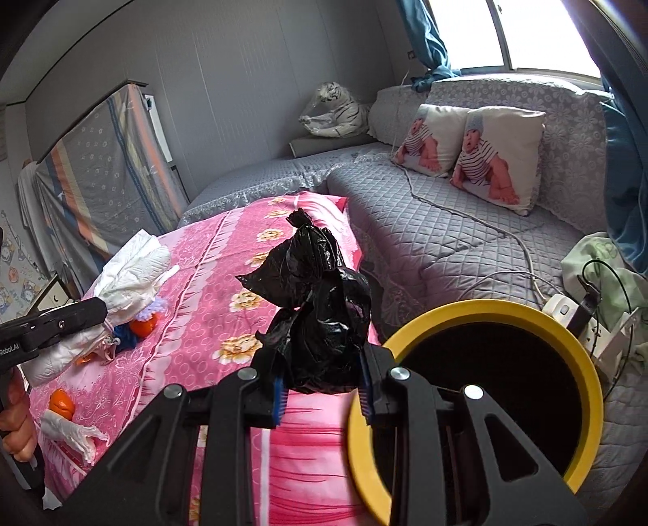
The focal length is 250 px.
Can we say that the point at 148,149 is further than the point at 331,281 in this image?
Yes

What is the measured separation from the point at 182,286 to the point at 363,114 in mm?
2085

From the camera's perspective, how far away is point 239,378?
0.248ft

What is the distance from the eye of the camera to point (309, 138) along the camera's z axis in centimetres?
189.6

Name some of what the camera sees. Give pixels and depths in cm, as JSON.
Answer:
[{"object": "black bag", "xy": [320, 308], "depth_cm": 10.1}, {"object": "yellow-rimmed bin", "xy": [486, 308], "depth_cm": 24.2}]

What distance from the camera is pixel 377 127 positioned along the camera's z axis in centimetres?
179.9

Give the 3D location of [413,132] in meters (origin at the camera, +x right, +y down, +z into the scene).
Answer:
(0.446, -0.650, 1.066)

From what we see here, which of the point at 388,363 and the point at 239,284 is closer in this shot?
the point at 388,363

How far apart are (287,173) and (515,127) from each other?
1244 millimetres

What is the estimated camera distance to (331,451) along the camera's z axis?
0.15 m

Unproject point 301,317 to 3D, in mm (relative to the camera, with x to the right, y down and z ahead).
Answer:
(-10, 24, 107)

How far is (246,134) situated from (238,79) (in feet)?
1.86

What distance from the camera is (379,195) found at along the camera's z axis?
84.1 cm

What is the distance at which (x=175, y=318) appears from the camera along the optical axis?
31.6 cm

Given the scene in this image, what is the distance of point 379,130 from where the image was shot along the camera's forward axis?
177.9 centimetres

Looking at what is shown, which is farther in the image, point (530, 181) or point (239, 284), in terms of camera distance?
point (530, 181)

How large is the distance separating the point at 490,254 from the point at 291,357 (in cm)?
53.3

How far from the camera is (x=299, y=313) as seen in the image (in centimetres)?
10.8
